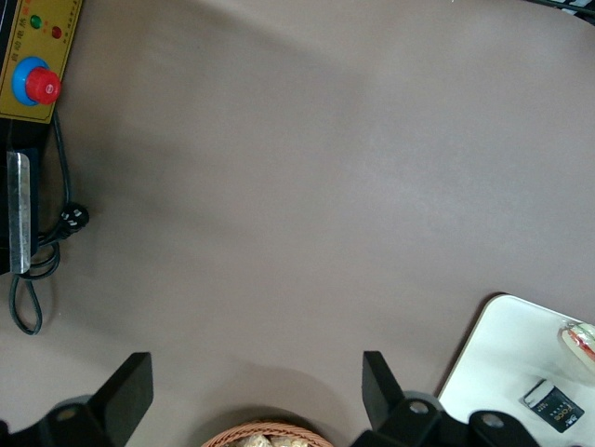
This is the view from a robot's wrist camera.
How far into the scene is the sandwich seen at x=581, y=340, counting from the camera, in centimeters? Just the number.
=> 48.5
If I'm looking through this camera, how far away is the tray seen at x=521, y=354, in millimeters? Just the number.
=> 528
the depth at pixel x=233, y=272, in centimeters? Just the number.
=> 52.5
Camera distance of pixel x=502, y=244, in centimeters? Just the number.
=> 50.6
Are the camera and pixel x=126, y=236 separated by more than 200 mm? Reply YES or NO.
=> YES.
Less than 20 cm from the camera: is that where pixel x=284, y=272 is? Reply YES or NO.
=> NO.
